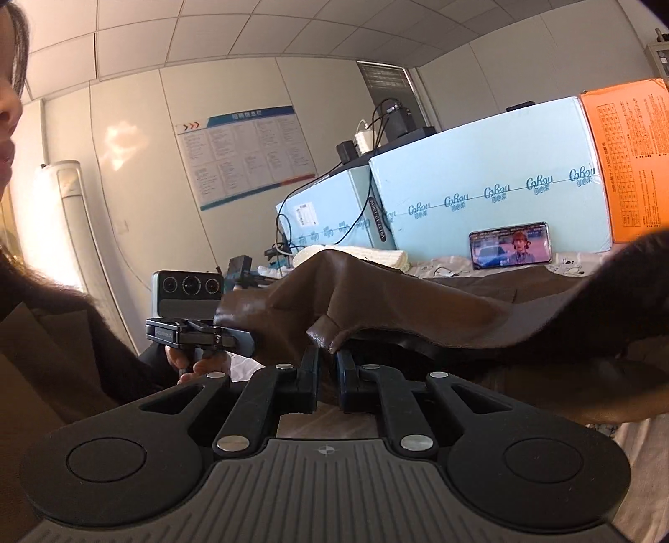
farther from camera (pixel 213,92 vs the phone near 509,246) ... Pixel 213,92.
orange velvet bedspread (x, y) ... Not visible.
